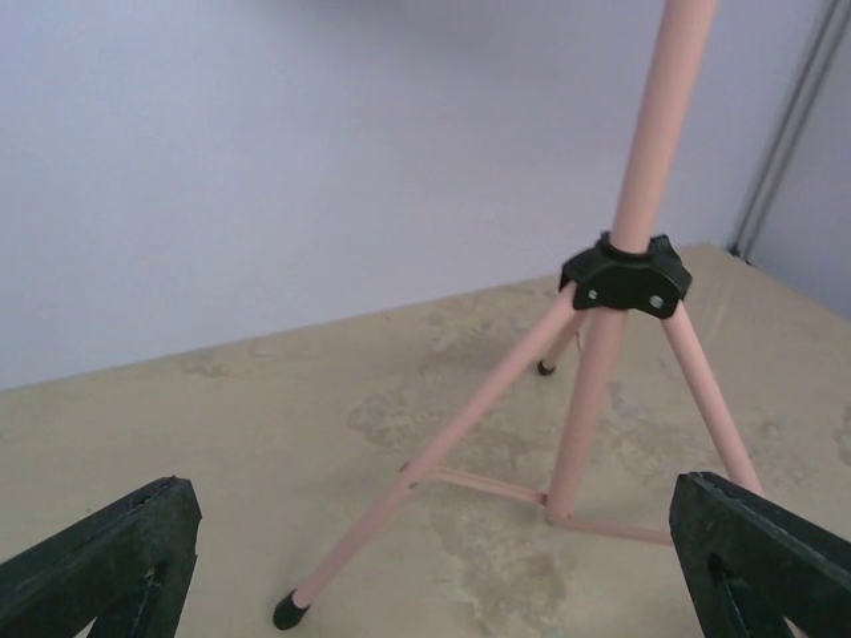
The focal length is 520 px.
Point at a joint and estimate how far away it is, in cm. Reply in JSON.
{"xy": [648, 282], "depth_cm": 25.4}
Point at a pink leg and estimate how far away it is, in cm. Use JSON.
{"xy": [418, 471], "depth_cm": 30.8}
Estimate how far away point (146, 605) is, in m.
0.08
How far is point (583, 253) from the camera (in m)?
0.26
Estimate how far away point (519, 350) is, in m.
0.28
